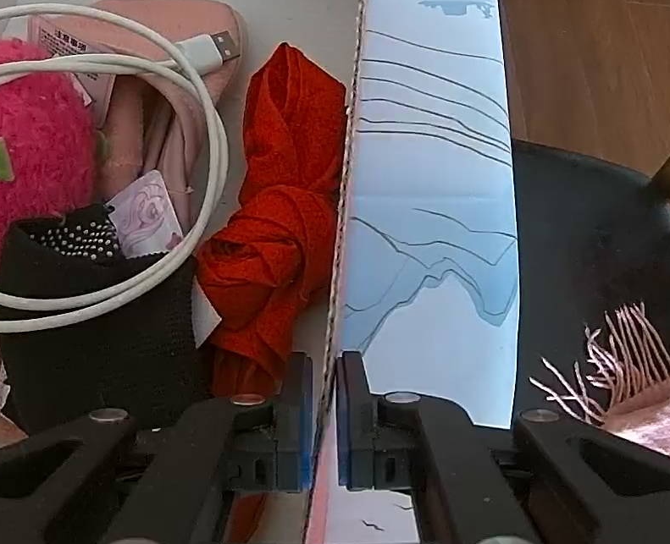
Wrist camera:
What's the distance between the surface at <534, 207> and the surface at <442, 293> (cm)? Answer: Looks like 38.4 cm.
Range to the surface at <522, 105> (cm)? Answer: It's about 112.3 cm away.
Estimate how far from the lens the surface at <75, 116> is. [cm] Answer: Depth: 20.0 cm.
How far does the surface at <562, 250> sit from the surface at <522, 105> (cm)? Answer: Around 62.1 cm, point to point.
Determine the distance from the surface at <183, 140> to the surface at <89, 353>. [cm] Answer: About 8.6 cm.
